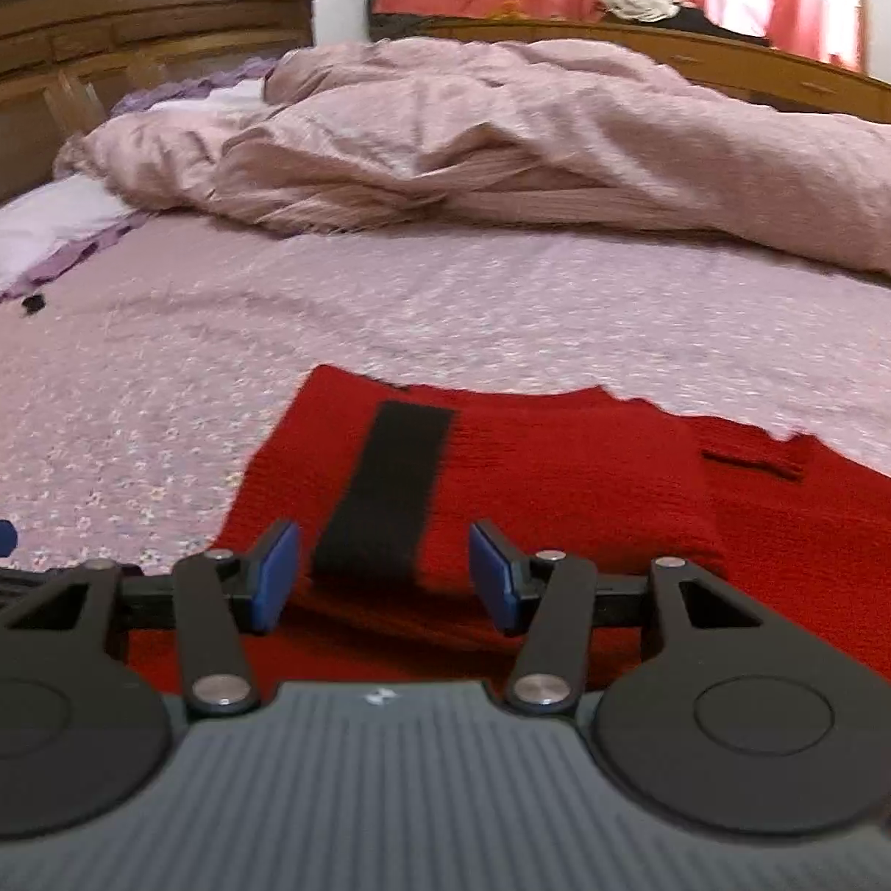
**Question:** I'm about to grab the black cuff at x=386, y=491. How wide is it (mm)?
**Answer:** 37 mm

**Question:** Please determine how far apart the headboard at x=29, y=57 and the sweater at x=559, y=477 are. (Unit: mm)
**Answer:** 1477 mm

